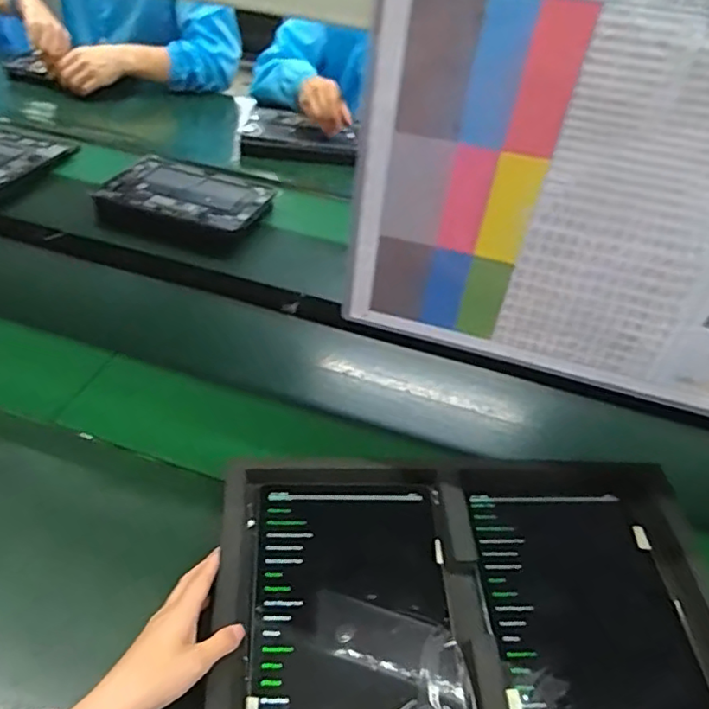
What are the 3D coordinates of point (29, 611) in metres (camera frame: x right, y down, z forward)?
(-0.282, 0.223, 0.489)

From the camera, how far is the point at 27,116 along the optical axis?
1.282 m

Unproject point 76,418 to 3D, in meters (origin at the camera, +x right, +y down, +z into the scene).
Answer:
(-0.308, 0.073, 0.657)

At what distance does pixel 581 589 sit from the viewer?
0.537 m

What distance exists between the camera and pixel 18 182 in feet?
3.406

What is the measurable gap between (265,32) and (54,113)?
1.647ft

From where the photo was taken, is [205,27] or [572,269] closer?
[572,269]

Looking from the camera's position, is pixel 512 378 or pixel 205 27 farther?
pixel 205 27

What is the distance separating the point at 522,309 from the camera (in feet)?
1.315

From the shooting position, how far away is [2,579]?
0.505 metres

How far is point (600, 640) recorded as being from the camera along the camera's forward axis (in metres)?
0.506

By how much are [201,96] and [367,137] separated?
1.266 meters

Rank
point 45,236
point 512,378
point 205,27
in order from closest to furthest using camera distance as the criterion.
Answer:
point 512,378 → point 45,236 → point 205,27

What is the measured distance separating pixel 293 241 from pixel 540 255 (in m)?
0.682

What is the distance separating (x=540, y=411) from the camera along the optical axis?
0.775 m

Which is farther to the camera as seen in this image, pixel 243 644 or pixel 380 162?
pixel 243 644

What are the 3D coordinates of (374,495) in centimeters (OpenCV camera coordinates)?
(1.9, 13.9, 58.8)

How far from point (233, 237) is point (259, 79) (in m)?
0.580

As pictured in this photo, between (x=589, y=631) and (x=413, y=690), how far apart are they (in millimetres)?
168

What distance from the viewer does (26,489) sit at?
580 mm

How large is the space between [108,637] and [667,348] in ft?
1.552

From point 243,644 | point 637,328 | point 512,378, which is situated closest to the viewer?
point 637,328

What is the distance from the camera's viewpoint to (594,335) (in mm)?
396
